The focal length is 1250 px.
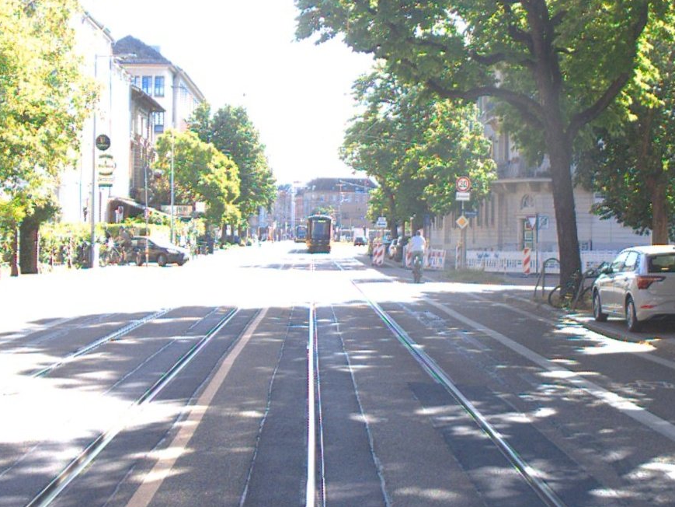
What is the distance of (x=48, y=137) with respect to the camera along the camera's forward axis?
3712 centimetres

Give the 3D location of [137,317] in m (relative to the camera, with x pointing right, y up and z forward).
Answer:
(-3.73, -1.14, 23.37)

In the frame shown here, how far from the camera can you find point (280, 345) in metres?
17.8

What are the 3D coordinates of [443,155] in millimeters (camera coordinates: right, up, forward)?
(4436, 3903, 52523)

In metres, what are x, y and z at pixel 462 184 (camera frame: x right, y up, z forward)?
(5.08, 2.66, 51.04)

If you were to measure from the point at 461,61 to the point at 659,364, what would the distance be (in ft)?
50.0

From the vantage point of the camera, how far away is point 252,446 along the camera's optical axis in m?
9.22

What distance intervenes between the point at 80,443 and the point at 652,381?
746 cm

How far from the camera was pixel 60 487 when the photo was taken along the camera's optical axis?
7801 millimetres

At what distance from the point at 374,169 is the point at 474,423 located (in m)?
68.2

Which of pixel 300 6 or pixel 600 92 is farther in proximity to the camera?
pixel 600 92

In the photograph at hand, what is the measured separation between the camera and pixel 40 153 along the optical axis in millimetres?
37136

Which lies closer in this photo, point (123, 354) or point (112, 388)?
point (112, 388)

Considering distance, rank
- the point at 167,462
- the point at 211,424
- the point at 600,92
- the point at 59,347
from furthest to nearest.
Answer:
the point at 600,92, the point at 59,347, the point at 211,424, the point at 167,462

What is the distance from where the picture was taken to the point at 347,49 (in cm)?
3252

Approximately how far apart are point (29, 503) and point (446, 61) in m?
25.3

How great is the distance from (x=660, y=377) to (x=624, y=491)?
7.33 m

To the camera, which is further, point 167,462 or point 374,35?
point 374,35

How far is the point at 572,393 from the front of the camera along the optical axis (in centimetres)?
1277

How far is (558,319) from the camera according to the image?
84.3 ft

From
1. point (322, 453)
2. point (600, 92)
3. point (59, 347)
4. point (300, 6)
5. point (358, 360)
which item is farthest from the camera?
point (600, 92)

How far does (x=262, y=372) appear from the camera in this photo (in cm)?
1431

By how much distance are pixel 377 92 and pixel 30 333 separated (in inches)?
2247
